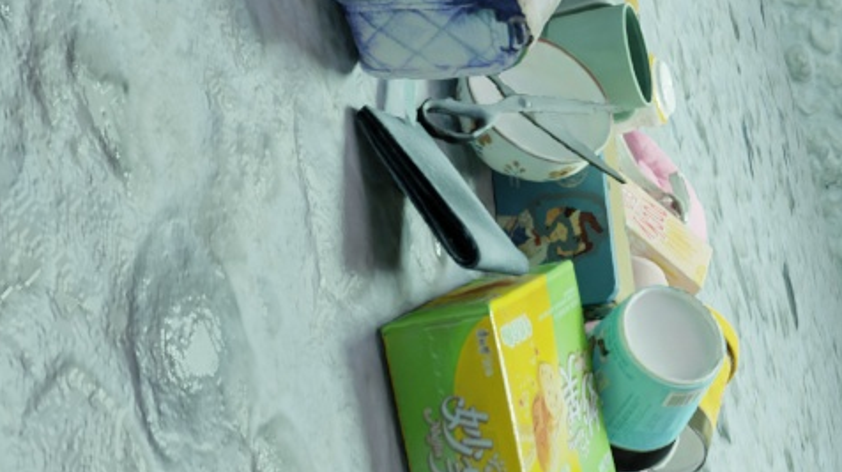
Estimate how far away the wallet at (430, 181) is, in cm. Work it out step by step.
Opposite edges: (371, 107), (502, 275)
Physical size parallel to the image plane ≈ 12.7 cm
Apparent size = √((502 - 371)² + (275 - 107)²) = 213 px
Focal length ≈ 1620 px
Distance from the camera = focal length · physical size / apparent size = 1620 · 12.7 / 213 = 96.6 cm
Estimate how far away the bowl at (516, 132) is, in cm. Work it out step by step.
Opposite edges: (467, 97), (603, 97)
Physical size parallel to the image plane ≈ 9.5 cm
Apparent size = 603 - 467 = 136 px
Distance from the camera = focal length · physical size / apparent size = 1620 · 9.5 / 136 = 113.2 cm
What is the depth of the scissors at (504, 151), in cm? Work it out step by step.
Opposite edges: (417, 115), (608, 139)
Physical size parallel to the image plane ≈ 12.9 cm
Apparent size = √((608 - 417)² + (139 - 115)²) = 193 px
Distance from the camera = focal length · physical size / apparent size = 1620 · 12.9 / 193 = 108.3 cm
